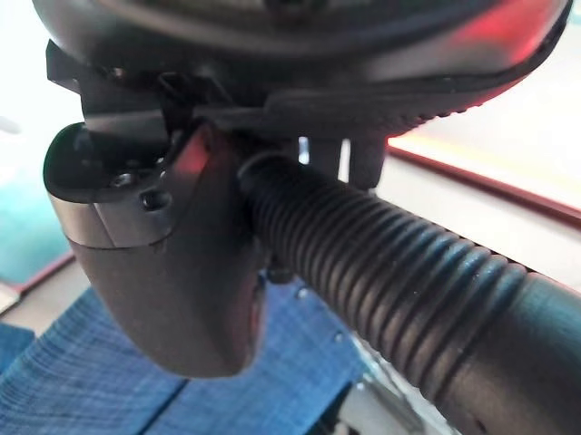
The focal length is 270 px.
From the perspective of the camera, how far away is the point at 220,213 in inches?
2.60

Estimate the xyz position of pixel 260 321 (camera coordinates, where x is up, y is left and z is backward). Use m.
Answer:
(-0.030, 0.009, -0.085)

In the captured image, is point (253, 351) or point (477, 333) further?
point (253, 351)

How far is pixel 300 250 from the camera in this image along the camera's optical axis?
6.4 centimetres

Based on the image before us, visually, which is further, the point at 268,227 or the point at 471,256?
the point at 268,227

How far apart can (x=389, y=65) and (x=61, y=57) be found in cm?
6.1

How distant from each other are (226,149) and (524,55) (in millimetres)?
64

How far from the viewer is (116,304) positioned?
0.064 meters

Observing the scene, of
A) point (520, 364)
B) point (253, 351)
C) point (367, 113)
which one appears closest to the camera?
point (520, 364)

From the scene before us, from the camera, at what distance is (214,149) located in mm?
65

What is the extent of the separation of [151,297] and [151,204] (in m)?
0.023

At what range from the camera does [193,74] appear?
50 millimetres

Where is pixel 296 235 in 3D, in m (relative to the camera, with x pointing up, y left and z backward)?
(-0.002, -0.002, -0.065)

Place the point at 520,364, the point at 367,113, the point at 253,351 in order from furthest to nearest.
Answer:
1. the point at 253,351
2. the point at 367,113
3. the point at 520,364

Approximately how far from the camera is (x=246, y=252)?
0.075 m

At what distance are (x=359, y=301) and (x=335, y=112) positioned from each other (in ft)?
0.132

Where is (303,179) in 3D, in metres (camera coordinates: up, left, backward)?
(0.013, -0.004, -0.074)

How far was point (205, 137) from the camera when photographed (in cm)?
6.2

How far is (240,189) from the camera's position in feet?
0.251

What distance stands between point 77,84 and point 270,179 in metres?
0.045

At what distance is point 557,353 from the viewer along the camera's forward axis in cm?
3.7

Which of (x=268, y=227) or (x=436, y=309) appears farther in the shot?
(x=268, y=227)

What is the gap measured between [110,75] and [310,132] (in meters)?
0.045
